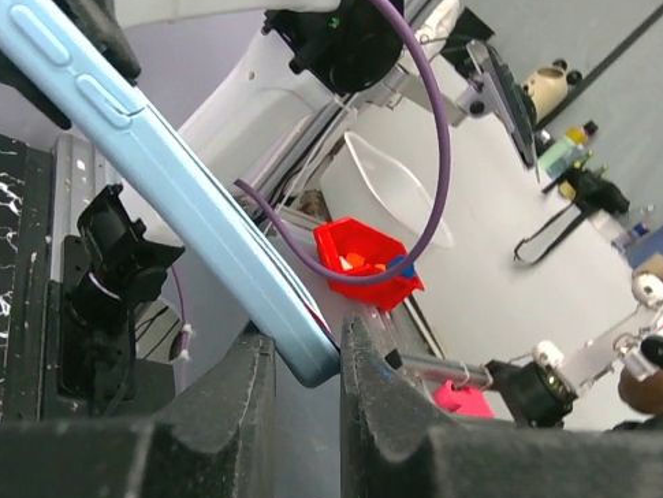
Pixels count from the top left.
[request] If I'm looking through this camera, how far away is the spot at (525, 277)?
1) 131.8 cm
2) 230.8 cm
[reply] 2
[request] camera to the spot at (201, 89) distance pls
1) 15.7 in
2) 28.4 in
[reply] 2
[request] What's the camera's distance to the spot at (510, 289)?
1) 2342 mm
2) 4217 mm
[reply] 1
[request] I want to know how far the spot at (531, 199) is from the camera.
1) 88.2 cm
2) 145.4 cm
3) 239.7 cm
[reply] 3
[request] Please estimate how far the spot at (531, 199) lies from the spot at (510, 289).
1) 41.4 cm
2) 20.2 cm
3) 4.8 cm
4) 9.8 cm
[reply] 1
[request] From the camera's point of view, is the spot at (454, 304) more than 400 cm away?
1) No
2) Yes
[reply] 1
